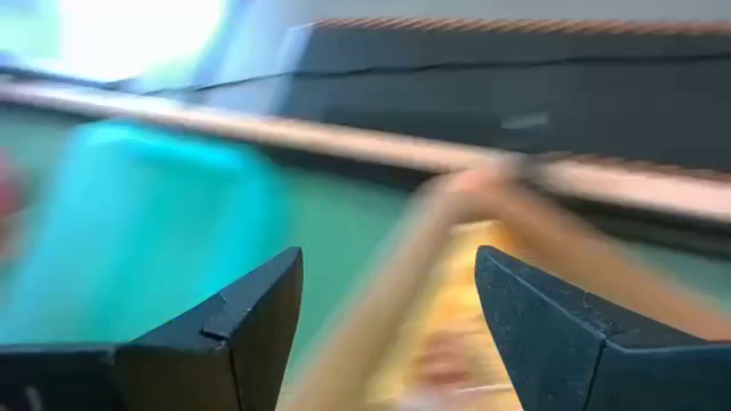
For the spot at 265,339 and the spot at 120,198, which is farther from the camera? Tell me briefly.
The more distant is the spot at 120,198.
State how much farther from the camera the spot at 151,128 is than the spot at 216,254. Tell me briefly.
Looks like 0.076 metres.
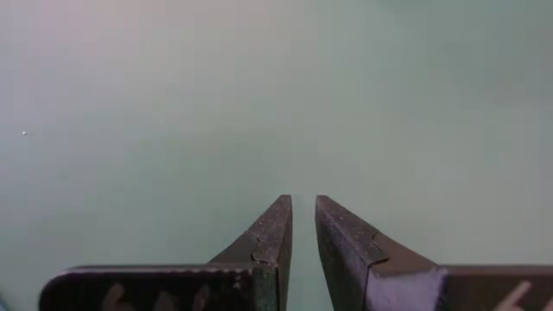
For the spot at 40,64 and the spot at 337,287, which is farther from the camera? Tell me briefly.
The more distant is the spot at 40,64.
